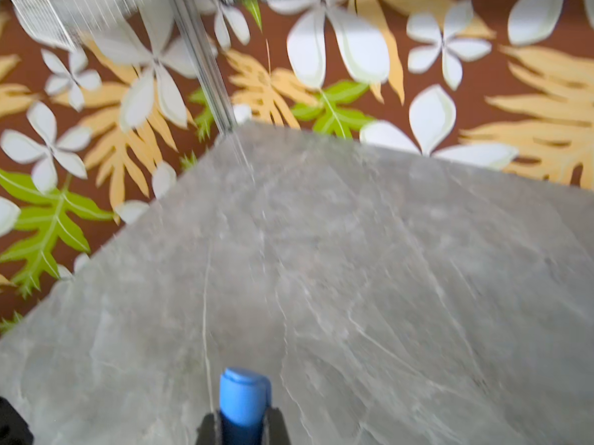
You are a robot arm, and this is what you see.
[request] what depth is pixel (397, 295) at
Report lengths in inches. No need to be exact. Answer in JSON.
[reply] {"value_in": 17}
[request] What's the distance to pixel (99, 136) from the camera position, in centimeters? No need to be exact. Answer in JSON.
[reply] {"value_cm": 61}
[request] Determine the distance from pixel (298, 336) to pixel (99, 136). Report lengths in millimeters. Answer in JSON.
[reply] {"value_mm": 526}
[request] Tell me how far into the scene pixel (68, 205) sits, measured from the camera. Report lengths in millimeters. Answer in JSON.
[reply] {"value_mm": 597}
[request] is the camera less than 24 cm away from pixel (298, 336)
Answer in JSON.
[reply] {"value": false}
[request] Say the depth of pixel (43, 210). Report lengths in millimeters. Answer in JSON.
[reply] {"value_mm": 562}
